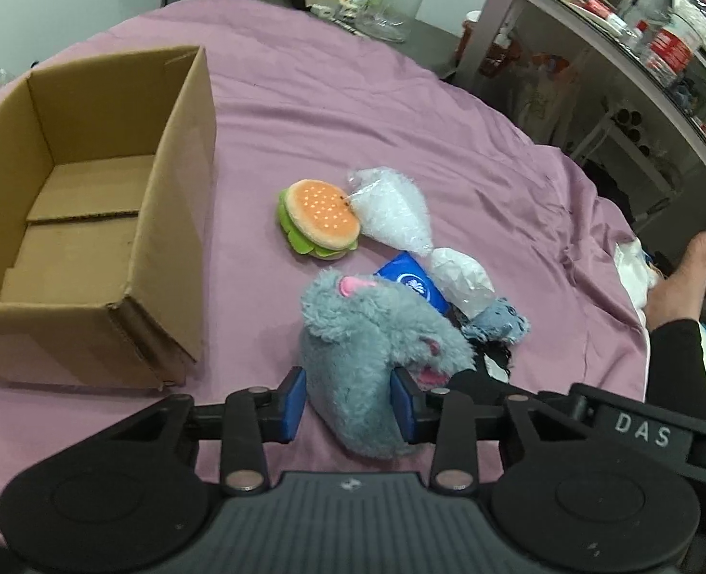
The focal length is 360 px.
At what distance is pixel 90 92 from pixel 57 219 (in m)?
0.097

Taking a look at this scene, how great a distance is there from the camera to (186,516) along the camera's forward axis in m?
0.046

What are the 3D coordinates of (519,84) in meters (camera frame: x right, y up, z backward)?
(0.407, 0.493, -0.704)

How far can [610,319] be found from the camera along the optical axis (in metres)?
0.326

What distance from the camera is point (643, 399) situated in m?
0.294

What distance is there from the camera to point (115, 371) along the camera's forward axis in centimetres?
12.9

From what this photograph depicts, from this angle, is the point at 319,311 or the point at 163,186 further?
the point at 319,311

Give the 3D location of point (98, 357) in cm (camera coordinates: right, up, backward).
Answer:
(-10.3, -2.8, -11.6)

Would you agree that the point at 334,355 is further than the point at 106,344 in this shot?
Yes

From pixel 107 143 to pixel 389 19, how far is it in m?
0.616

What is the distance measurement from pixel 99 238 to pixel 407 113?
0.345m

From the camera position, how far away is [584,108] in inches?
25.55

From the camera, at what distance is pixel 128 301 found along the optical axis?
0.315 feet

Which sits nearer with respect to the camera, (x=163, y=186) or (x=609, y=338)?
(x=163, y=186)

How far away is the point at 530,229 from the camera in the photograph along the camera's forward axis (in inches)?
14.18

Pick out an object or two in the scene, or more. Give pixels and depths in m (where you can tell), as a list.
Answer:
- cluttered desk [643, 65]
- purple bedspread [354, 113]: 0.357 m
- grey furry plush toy [368, 335]: 0.154 m
- open cardboard box [180, 161]: 0.152 m
- burger plush [322, 219]: 0.225 m

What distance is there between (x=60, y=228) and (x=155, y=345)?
167 mm

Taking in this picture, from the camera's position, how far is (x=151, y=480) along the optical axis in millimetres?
53
